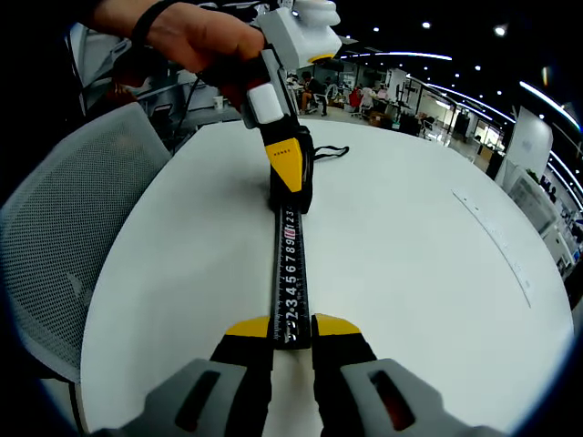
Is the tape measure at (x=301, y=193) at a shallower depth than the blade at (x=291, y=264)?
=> No.
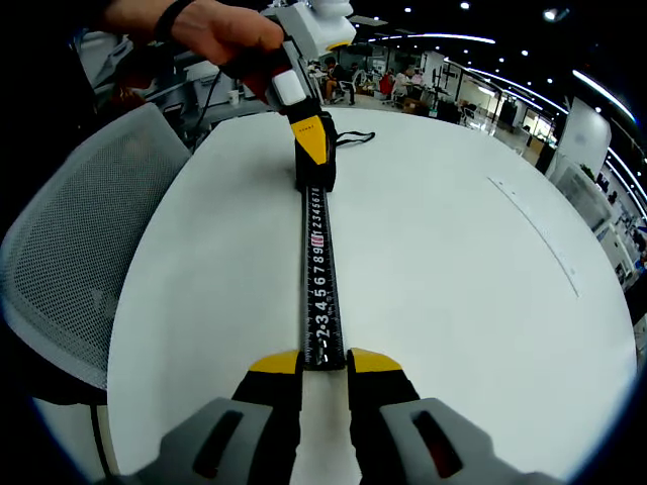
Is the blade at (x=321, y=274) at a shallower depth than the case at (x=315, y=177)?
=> Yes.
